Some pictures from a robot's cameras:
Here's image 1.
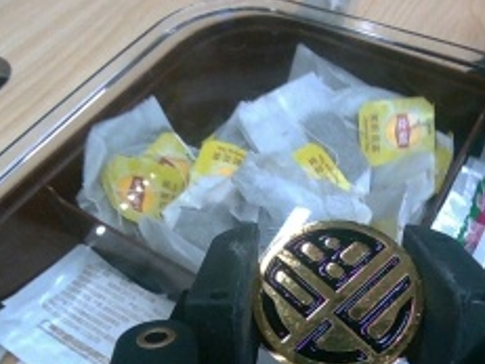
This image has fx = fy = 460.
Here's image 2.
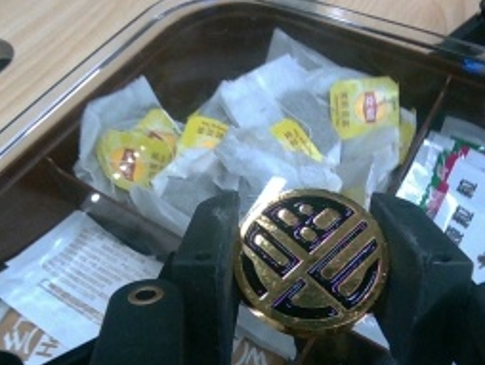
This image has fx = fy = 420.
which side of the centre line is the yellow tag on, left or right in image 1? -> right
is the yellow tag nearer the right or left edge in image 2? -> right
